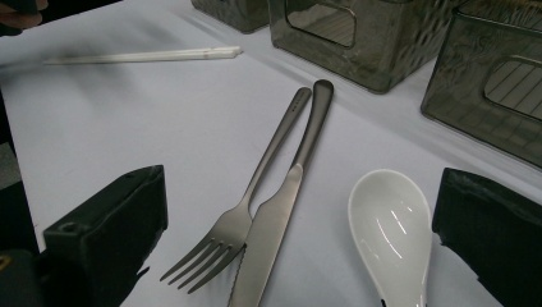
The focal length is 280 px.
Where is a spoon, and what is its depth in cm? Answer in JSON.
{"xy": [389, 207], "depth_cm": 14.7}
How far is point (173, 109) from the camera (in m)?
0.255
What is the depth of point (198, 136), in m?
0.225
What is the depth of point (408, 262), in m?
0.134
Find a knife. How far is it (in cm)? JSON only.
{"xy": [271, 218], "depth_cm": 16.6}
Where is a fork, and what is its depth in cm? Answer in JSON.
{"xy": [220, 244], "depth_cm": 15.8}
